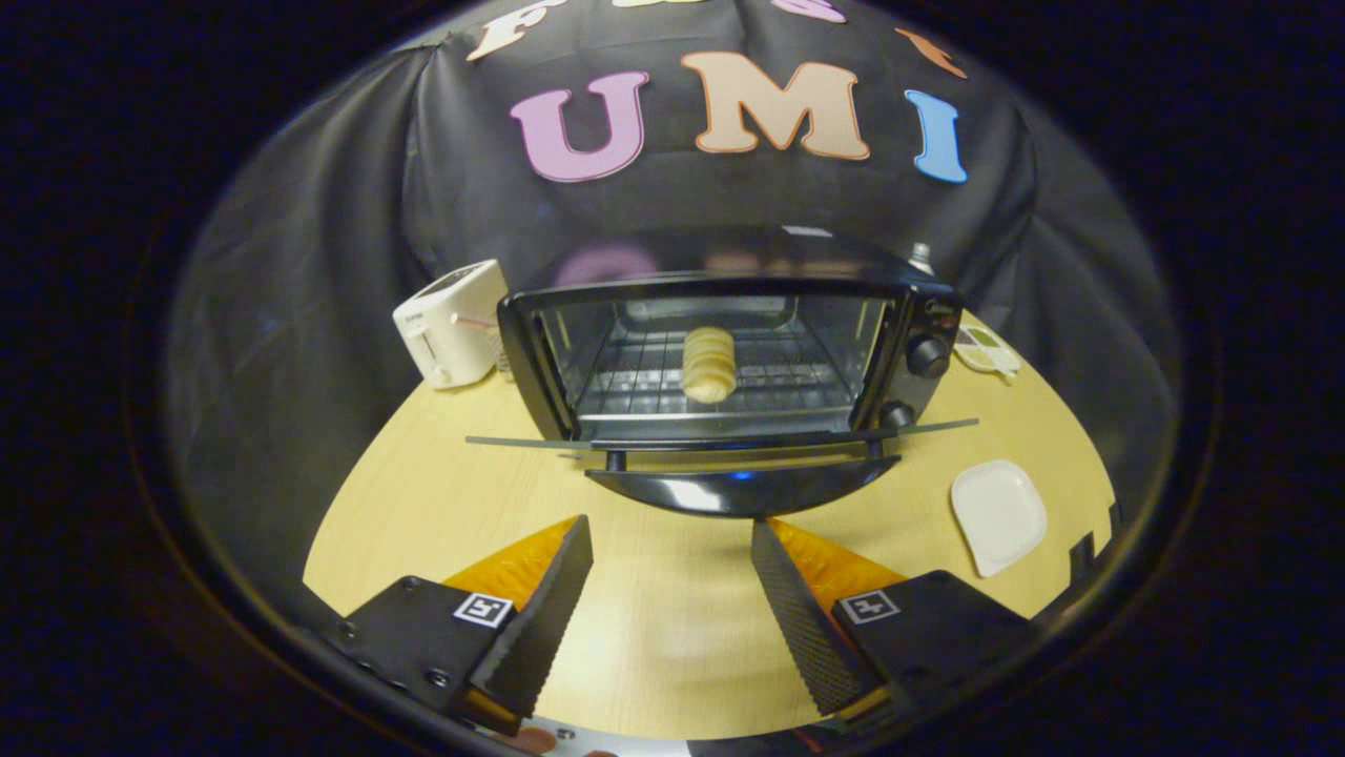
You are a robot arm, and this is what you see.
how wide the food at (707, 348) is? (Unit: cm)
4.2 cm
How much is the distance from the food at (707, 348) to the toaster oven at (744, 290)? (Unit: cm)
10.1 cm
